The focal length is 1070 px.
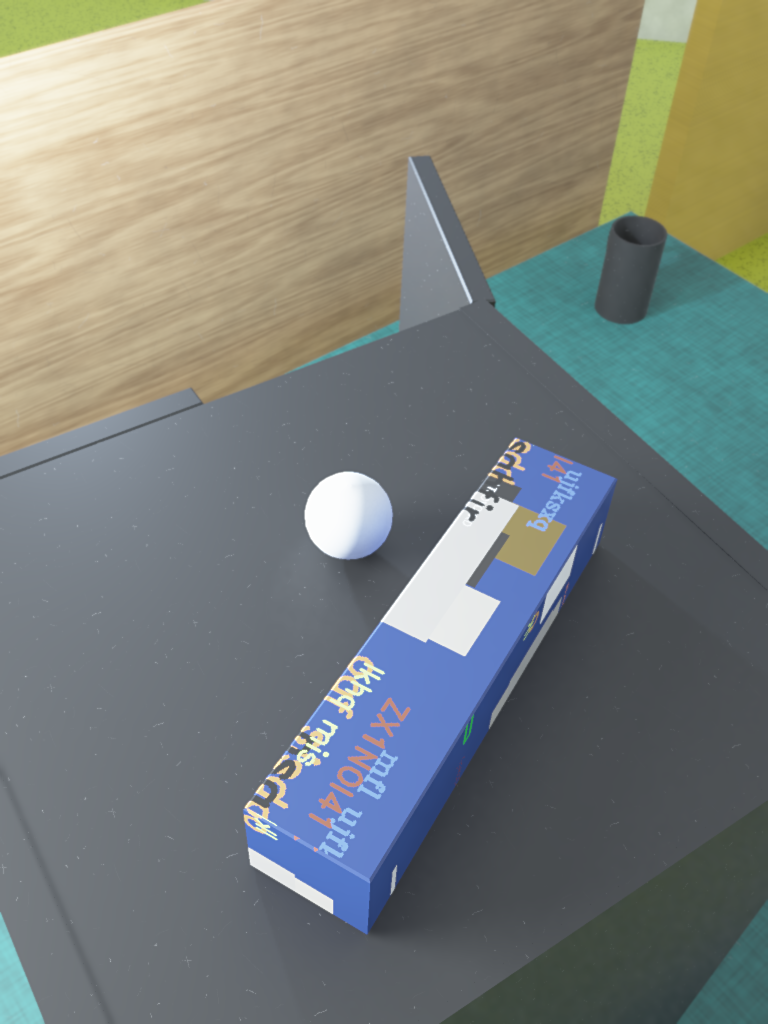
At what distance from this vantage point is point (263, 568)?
0.439 metres

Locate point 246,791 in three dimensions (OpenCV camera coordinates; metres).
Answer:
(-0.048, 0.097, 0.371)

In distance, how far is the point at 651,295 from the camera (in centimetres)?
134.5

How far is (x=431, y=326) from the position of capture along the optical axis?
1.810ft

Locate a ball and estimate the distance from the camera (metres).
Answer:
[348, 515], 0.418 metres

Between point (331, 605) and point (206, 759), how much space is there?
81 millimetres

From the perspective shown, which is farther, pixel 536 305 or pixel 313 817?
pixel 536 305

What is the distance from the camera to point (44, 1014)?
1.047 feet

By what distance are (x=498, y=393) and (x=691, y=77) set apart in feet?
6.774

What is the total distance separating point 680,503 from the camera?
1.546 feet

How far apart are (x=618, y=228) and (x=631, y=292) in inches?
3.16

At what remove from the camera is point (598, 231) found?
1.493 metres

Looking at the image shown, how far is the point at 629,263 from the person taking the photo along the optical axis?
4.222 feet

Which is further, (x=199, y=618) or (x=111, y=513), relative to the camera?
(x=111, y=513)

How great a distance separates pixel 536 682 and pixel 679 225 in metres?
2.393

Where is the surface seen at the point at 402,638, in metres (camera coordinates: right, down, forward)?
(0.006, 0.044, 0.368)

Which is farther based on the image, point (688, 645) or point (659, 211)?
point (659, 211)

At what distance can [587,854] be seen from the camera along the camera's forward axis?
0.360 m
